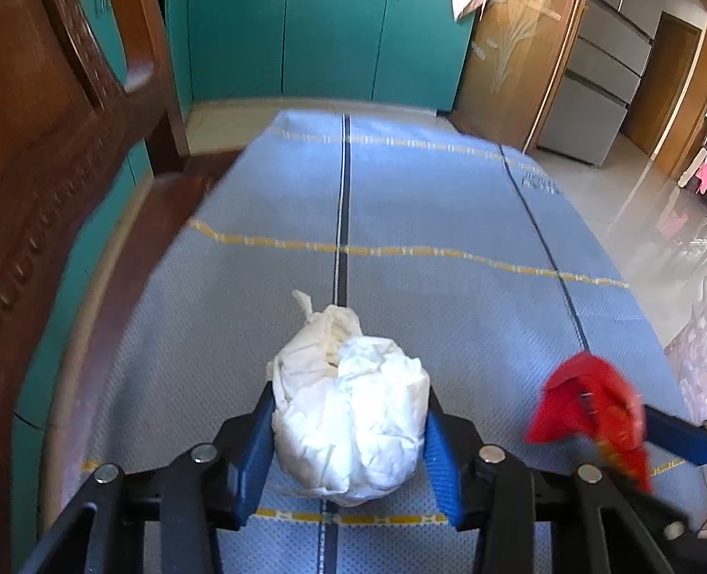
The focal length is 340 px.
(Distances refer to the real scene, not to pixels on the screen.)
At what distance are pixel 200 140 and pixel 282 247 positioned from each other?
1.22m

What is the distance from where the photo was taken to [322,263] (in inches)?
7.76

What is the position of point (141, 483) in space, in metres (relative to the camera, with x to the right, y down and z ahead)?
(-0.052, 0.047, 0.061)

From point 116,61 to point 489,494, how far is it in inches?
41.30

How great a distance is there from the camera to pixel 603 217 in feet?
4.24

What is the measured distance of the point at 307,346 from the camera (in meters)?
0.10

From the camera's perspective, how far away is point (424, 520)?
0.369 feet

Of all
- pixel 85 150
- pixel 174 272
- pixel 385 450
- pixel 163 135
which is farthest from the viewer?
pixel 163 135

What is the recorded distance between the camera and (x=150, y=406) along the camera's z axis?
12.7 cm

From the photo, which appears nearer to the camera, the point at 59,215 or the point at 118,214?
the point at 59,215

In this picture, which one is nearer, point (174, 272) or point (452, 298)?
point (174, 272)

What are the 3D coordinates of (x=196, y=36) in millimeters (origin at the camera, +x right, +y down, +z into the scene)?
(-663, -1093, 1059)

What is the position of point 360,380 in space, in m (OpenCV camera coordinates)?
(0.002, 0.026, 0.093)

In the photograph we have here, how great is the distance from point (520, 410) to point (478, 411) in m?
0.03

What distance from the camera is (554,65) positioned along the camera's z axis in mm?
801

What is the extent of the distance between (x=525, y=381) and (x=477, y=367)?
2.9 centimetres

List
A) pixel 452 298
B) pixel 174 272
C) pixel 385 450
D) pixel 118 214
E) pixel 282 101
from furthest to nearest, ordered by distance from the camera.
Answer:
pixel 282 101 → pixel 118 214 → pixel 452 298 → pixel 174 272 → pixel 385 450

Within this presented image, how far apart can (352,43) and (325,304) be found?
150.5 centimetres

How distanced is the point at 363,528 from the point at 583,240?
28.7cm

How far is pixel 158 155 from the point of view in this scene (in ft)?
0.79

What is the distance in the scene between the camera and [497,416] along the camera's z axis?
0.479 feet

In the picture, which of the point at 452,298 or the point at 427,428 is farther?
the point at 452,298

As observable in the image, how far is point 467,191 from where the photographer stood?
0.27m
